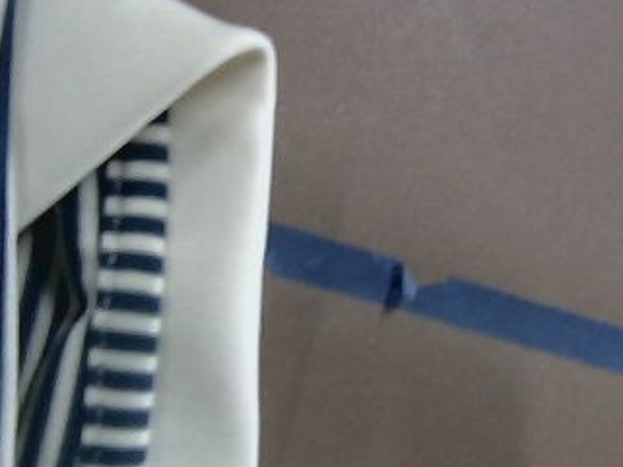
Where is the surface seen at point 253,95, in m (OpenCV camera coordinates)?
(-0.011, -0.026, 0.174)

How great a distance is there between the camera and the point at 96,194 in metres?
0.164

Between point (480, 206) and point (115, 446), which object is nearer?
point (115, 446)

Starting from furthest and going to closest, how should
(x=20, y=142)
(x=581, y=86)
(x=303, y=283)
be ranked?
(x=581, y=86) > (x=303, y=283) > (x=20, y=142)

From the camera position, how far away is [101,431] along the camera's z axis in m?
0.160

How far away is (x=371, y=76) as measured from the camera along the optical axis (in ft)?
0.616

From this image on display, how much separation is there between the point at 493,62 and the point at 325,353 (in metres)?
0.074

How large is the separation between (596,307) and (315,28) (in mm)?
87

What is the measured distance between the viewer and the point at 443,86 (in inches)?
7.56

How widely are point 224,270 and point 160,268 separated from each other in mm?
12

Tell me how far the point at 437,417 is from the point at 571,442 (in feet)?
0.106

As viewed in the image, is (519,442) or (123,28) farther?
(519,442)

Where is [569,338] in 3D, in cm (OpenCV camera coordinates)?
(5.7, 2.3, 19.4)

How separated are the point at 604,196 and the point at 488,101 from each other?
0.035 metres

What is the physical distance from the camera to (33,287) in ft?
0.530

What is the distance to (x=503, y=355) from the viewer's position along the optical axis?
18.9cm

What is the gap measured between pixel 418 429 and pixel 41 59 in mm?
101

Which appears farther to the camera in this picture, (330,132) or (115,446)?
(330,132)

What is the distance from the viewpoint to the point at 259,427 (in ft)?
0.568

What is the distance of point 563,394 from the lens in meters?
0.192

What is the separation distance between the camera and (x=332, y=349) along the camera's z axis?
17.9cm

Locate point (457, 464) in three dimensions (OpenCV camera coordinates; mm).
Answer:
(30, 48, 184)

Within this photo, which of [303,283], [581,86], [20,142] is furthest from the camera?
[581,86]
